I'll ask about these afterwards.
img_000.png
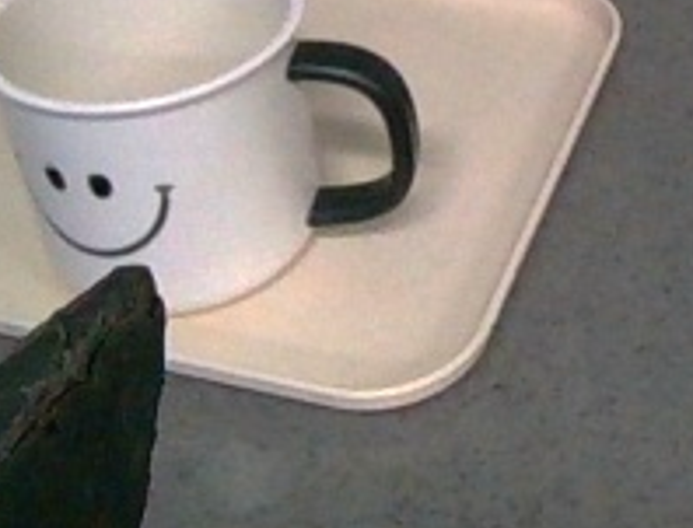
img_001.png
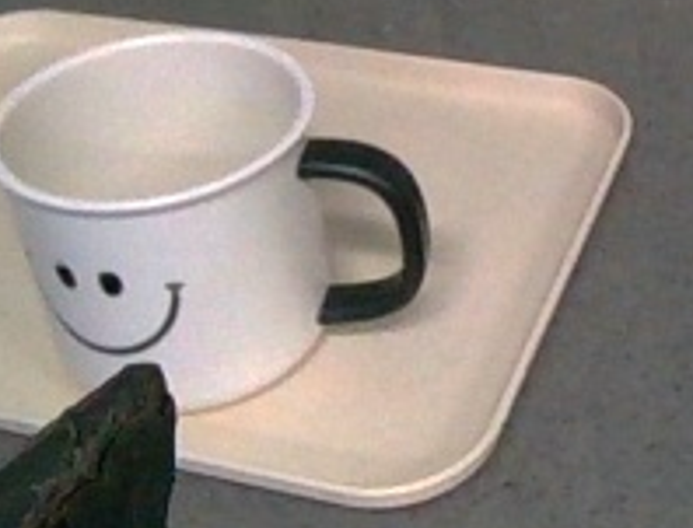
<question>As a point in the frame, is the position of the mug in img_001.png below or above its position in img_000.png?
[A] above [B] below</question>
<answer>B</answer>
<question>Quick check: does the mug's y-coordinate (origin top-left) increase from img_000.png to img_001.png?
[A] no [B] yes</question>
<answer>B</answer>
